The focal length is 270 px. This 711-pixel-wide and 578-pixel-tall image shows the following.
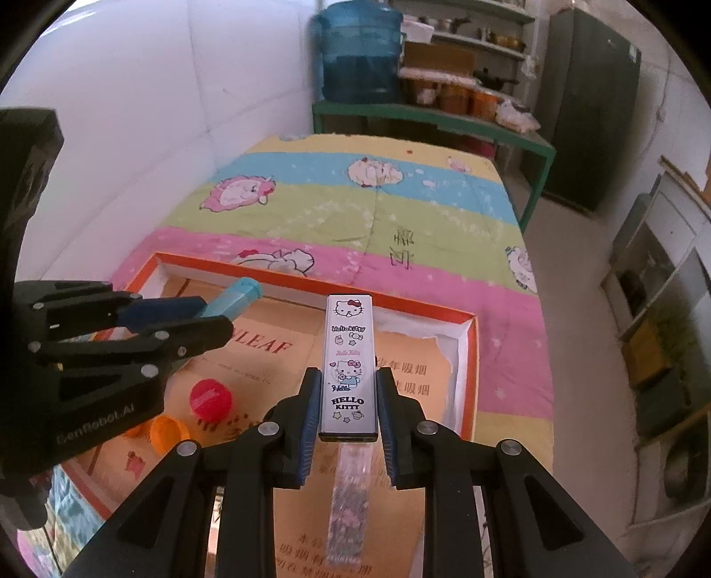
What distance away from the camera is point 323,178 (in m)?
0.368

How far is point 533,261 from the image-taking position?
103.7 cm

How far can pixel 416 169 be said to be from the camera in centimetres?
39.1

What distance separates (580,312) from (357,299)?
1.196 m

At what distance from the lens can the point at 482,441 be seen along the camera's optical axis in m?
0.155

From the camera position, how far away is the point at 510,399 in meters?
0.172

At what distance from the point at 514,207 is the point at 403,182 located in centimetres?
133.2

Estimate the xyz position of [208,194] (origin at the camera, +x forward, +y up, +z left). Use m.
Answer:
(0.359, 0.170, 0.219)

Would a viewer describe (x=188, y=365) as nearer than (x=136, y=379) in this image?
No

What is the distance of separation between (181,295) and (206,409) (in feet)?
0.427

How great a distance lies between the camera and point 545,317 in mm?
849

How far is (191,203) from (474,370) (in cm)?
42.1

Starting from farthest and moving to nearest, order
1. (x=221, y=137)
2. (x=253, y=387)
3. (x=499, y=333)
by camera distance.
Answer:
(x=221, y=137) → (x=499, y=333) → (x=253, y=387)

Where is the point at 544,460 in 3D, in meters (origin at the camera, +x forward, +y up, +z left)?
(0.139, -0.114, -0.142)

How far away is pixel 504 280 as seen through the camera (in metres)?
0.245

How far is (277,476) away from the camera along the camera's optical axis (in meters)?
0.062

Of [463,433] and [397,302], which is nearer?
[463,433]

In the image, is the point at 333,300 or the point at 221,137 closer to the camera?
the point at 333,300

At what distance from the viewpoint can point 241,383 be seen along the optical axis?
0.177 metres

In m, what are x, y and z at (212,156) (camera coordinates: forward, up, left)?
(0.401, 0.270, 0.253)

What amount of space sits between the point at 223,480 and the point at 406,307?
0.158 metres

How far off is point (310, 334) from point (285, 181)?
266mm

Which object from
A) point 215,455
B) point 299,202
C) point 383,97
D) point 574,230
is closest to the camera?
point 215,455
